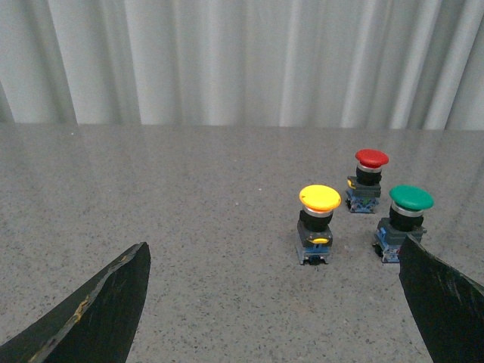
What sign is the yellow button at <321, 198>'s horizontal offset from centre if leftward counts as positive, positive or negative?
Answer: negative
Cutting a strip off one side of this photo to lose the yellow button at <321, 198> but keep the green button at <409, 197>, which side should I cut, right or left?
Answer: left
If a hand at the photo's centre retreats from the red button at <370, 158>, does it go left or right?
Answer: left
